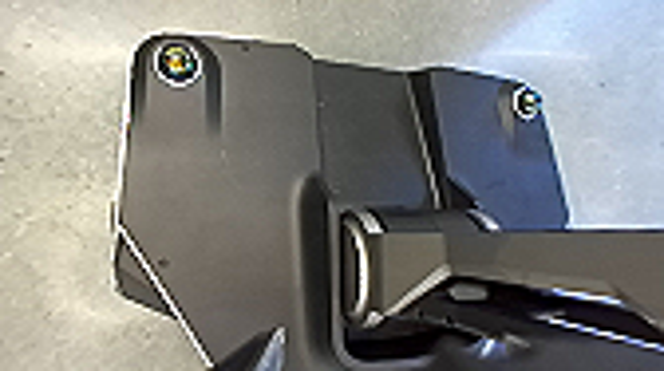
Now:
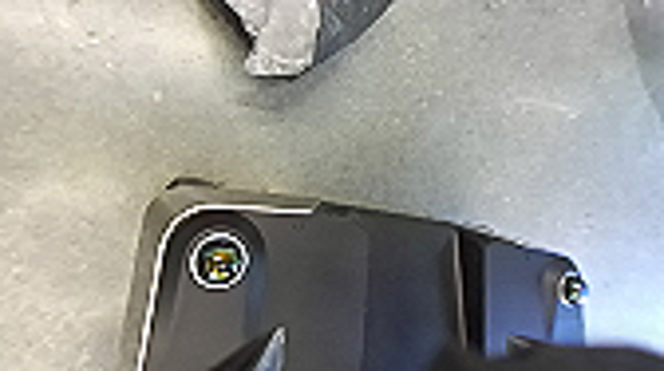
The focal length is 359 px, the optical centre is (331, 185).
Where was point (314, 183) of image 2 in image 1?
hidden
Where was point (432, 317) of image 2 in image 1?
[393, 140]
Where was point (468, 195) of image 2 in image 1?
hidden
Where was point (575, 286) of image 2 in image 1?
[528, 99]
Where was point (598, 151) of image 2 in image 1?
[575, 43]
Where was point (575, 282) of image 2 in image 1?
[528, 95]
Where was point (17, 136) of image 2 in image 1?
[26, 61]
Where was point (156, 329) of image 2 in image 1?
[132, 116]
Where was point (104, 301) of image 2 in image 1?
[116, 196]
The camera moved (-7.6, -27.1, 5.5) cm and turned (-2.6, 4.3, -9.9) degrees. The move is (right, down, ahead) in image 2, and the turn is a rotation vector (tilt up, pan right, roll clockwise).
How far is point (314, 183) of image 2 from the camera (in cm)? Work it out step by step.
In image 1: hidden, so can't triangulate
Estimated depth ≈ 70.9 cm
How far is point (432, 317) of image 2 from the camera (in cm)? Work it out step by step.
In image 1: (393, 140)
Lens distortion: small
Corrected for the turn = (393, 140) rotated by (2.6, -4.3, 9.9) degrees = (374, 133)
Shift in y = 133 − 317 = -184 px
Pixels from centre = 133 − 185 = -52 px
Depth = (focal length × move down − pixels from centre × move ahead) / shift = (359 × (-27.1) − (-52) × 5.5) / (-184) = (-9728.9 − (-286)) / (-184) = -9442.9 / (-184) = 51.3 cm
